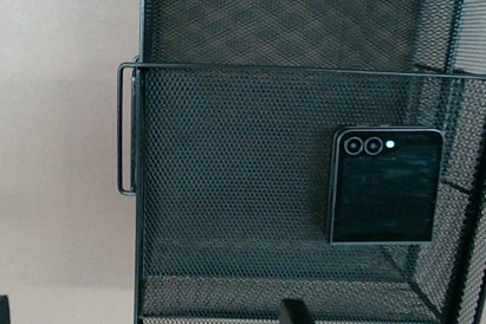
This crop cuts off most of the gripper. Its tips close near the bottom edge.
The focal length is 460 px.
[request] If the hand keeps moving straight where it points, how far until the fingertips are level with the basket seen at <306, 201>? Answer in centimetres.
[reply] Close to 16.0 centimetres.
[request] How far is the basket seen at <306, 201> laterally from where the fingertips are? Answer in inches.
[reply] 4.0 inches right.
